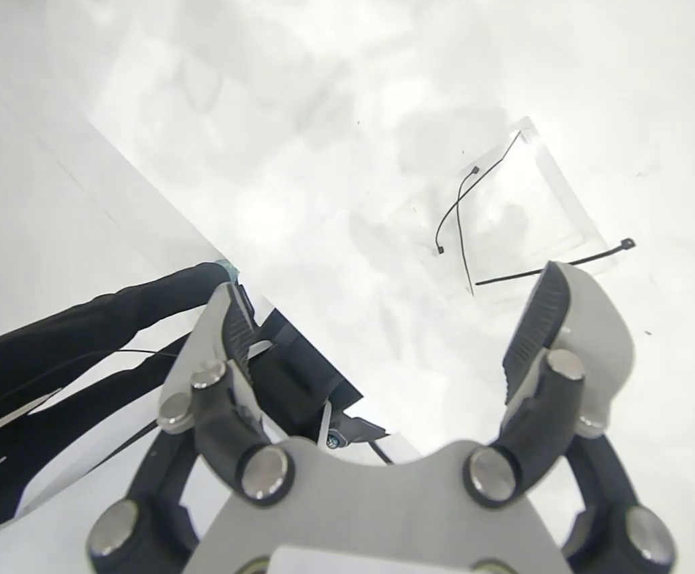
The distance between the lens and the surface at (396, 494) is 5.9 centimetres.
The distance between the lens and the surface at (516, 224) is 18.8 centimetres.
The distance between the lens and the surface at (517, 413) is 6.8 centimetres.
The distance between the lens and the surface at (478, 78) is 16.5 centimetres.
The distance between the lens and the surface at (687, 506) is 21.1 centimetres.
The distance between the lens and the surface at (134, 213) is 146.9 centimetres.
